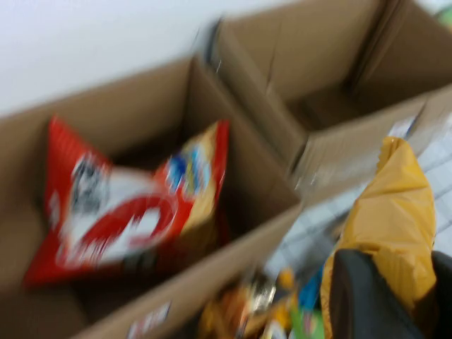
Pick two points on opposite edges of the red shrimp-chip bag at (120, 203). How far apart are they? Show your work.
Real size ≈ 17.0 cm
Edge pixels: (44, 202), (215, 205)
Apparent size = sqrt((215 - 44)^2 + (205 - 202)^2) = 171 px
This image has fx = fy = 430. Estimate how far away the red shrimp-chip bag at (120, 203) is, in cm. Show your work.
Depth = focal length * real size / apparent size = 430 * 17.0 / 171 = 42.7 cm
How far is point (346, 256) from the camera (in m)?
0.11
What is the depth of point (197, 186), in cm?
43.4
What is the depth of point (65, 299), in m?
0.45
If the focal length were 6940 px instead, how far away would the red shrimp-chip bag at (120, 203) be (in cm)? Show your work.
Depth = focal length * real size / apparent size = 6940 * 17.0 / 171 = 689.9 cm
